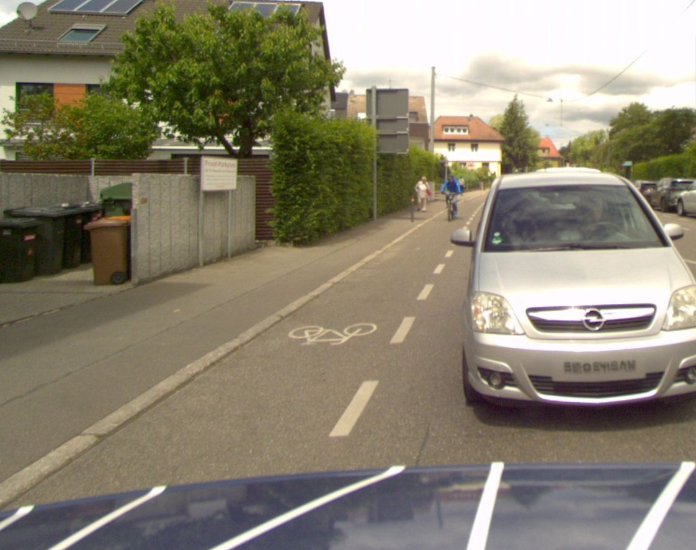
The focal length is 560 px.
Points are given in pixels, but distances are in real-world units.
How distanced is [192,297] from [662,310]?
7055 millimetres

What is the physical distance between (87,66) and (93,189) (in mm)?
14813

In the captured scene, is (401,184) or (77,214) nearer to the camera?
(77,214)

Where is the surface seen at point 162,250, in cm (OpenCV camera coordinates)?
(-275, -47, 1002)

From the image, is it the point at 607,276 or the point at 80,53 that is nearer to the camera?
the point at 607,276

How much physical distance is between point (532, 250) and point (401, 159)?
18623mm

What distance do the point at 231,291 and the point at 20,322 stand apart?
2.47m

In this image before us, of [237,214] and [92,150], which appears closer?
[237,214]

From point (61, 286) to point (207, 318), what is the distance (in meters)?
3.51

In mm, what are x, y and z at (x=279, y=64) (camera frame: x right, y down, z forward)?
(-1453, -4664, 12775)

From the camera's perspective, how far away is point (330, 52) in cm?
3264

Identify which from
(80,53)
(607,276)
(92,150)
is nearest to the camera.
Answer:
(607,276)

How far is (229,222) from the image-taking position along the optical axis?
1162cm

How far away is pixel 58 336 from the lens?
7340 millimetres

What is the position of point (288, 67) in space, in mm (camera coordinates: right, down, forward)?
(-1274, -4688, 12996)

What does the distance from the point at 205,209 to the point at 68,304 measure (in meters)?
2.88

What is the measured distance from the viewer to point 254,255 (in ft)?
42.2

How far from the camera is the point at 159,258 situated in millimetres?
9951

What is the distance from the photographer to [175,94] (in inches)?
529

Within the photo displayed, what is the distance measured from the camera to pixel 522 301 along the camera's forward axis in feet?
11.5

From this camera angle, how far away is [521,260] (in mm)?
5179

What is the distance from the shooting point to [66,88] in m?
26.1

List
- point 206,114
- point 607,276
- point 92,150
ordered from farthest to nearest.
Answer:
1. point 92,150
2. point 206,114
3. point 607,276
